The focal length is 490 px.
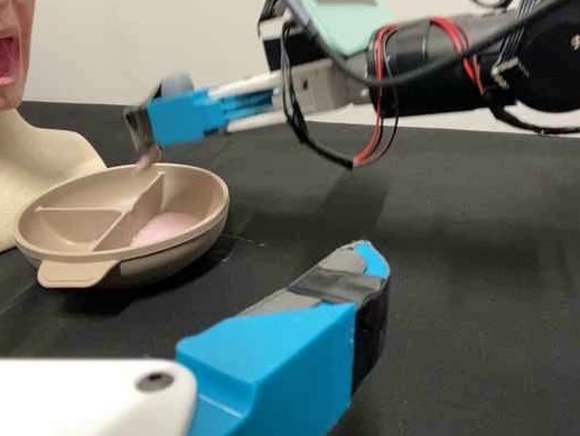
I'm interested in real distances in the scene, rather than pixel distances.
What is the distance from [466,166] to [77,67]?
0.664 meters

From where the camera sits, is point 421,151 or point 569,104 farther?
point 421,151

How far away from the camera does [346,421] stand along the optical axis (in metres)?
0.284

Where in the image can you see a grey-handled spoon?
(146, 159)

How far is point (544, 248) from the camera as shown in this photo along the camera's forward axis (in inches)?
16.22

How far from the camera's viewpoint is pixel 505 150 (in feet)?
1.929

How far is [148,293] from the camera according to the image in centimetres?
39.8

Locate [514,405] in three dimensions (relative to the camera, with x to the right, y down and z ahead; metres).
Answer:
(0.130, 0.109, 0.287)

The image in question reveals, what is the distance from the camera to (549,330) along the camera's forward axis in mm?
334

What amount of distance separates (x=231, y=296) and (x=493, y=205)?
0.892 ft

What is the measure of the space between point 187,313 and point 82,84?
0.637 m

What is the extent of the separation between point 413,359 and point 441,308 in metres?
0.055

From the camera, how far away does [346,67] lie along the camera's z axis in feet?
1.016

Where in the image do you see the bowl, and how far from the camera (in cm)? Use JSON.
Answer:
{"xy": [205, 198], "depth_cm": 47.8}

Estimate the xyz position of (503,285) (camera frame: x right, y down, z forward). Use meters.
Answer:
(0.163, 0.052, 0.376)

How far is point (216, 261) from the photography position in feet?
1.406

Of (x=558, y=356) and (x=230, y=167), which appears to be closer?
(x=558, y=356)

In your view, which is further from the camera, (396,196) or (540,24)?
(396,196)

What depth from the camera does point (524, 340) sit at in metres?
0.328
